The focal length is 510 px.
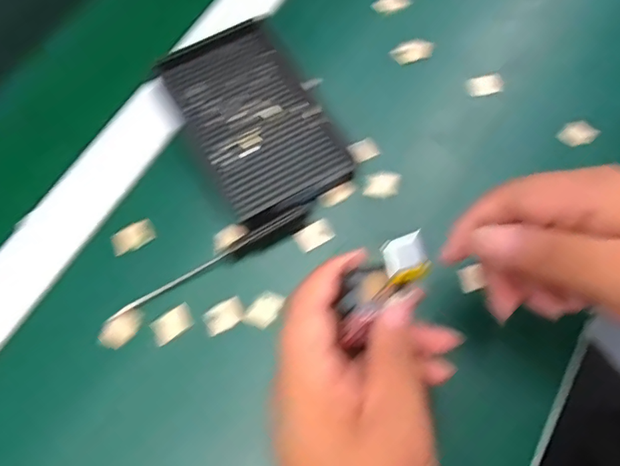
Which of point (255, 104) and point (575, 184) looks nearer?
point (575, 184)

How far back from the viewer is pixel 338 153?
33.5 centimetres

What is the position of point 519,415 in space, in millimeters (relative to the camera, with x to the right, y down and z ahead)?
(127, 110, 310)

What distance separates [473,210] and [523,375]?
0.418 ft

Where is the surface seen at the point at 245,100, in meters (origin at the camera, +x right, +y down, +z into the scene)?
(-0.044, -0.091, 0.355)

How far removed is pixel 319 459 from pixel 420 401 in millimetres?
51

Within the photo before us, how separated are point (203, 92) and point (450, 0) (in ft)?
0.77

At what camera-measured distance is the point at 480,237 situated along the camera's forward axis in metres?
0.25

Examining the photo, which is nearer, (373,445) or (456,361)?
(373,445)

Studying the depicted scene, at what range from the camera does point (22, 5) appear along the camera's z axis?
2.638 ft

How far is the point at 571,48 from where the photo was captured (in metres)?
0.43

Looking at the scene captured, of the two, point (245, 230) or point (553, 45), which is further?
point (553, 45)

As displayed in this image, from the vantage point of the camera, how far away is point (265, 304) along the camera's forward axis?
0.32 m

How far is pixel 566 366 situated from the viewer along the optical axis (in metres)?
0.30

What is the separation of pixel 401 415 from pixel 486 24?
352 mm

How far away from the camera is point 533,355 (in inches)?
12.26

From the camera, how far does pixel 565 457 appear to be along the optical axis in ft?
1.39

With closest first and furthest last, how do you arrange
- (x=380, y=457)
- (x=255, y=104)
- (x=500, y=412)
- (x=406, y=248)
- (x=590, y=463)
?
(x=380, y=457) → (x=406, y=248) → (x=500, y=412) → (x=255, y=104) → (x=590, y=463)

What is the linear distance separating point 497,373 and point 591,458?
0.18m

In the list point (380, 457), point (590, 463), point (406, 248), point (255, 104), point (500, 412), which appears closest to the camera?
point (380, 457)

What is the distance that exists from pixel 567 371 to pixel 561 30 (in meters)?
0.29

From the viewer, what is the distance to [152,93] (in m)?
0.35

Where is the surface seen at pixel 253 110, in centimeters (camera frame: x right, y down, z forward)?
(-3.9, -8.3, 35.2)
